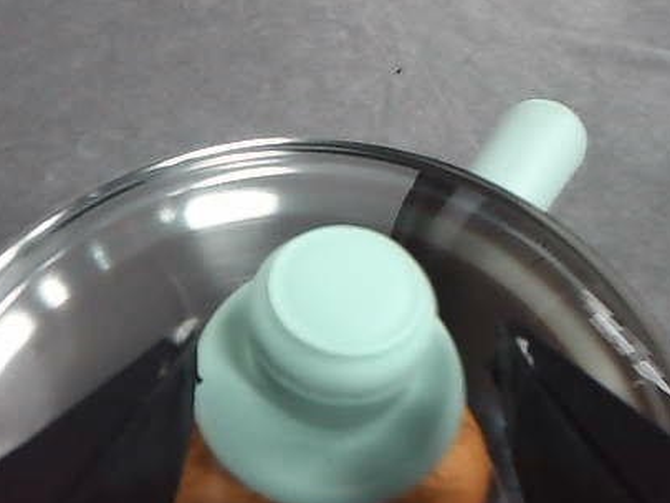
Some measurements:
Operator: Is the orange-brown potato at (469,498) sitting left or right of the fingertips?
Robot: Right
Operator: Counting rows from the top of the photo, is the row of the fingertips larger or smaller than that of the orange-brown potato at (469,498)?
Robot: Smaller
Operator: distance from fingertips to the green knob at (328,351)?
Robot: Roughly 0.008 meters
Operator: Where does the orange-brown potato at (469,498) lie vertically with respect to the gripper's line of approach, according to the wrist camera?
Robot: Down by 0.038 meters
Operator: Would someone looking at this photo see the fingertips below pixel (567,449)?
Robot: No
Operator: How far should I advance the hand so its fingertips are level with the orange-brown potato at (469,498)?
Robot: Roughly 0.008 meters
